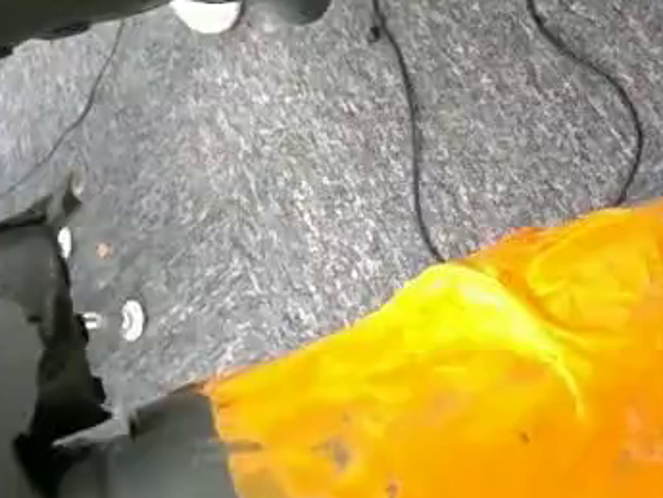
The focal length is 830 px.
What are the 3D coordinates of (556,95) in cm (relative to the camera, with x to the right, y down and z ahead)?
(20.4, -13.9, 71.9)

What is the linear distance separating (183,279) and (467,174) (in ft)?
1.373

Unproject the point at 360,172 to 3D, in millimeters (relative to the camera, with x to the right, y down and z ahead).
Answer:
(33, -82, 867)

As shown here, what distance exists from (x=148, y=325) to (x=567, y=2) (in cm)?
64.9

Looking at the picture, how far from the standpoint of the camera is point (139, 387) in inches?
42.23

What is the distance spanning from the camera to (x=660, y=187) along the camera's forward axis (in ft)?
2.123

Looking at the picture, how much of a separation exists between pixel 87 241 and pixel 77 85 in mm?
240

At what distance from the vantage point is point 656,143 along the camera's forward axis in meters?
0.653

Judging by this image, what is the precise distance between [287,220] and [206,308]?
158 millimetres

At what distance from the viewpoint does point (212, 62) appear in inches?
41.19

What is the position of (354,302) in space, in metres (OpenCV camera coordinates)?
(0.027, 0.053, 0.856)

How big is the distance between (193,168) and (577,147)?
1.710ft

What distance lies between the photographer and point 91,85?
1.218 meters

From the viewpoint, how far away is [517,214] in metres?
0.734

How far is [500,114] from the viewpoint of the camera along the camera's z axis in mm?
758

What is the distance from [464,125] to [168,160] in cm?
45.0

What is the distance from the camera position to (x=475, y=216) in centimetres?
76.5

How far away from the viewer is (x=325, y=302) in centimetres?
88.0
